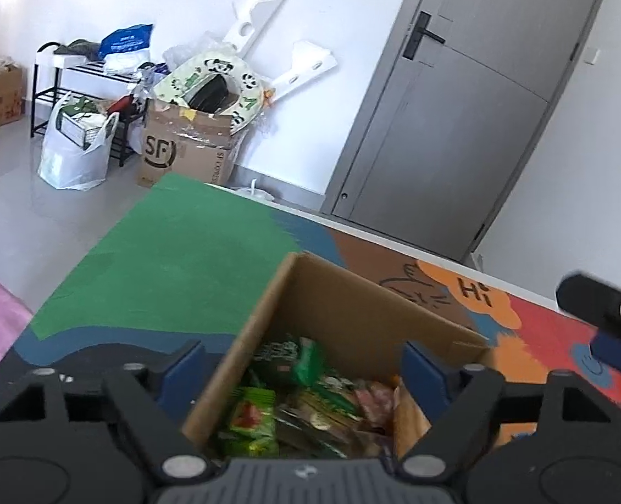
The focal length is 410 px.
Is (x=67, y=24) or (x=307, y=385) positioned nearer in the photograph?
(x=307, y=385)

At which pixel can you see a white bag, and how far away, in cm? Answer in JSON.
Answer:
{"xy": [73, 152], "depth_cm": 145.4}

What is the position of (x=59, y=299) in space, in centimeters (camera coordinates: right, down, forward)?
(-20.2, 3.8, 28.4)

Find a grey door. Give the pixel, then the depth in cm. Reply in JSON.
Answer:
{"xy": [474, 75], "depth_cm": 164.0}

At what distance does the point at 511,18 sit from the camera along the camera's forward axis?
1466mm

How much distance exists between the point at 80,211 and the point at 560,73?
2250 millimetres

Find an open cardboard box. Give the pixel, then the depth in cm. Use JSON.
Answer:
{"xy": [337, 306], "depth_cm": 27.5}

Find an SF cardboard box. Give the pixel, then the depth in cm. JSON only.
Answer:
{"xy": [183, 152], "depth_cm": 162.7}

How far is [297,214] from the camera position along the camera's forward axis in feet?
1.728

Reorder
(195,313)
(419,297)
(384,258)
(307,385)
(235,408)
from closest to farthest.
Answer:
(235,408) → (307,385) → (195,313) → (419,297) → (384,258)

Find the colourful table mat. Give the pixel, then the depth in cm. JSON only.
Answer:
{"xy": [199, 256], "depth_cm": 39.2}

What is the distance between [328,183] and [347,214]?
0.648ft

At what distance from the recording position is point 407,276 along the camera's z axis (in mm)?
492

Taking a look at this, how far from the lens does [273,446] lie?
22.2 cm

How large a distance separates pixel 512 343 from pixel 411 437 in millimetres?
315

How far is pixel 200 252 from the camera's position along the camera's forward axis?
1.298 ft

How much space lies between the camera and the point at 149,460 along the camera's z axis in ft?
0.196

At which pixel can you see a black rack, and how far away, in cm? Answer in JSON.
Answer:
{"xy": [89, 70], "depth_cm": 159.8}

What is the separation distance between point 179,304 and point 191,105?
1.403 m

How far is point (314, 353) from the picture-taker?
0.896ft

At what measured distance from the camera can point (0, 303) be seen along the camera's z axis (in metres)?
0.519

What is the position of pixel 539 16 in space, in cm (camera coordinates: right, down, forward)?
(105.7, -107.9, 143.5)

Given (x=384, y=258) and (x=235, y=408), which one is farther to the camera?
(x=384, y=258)
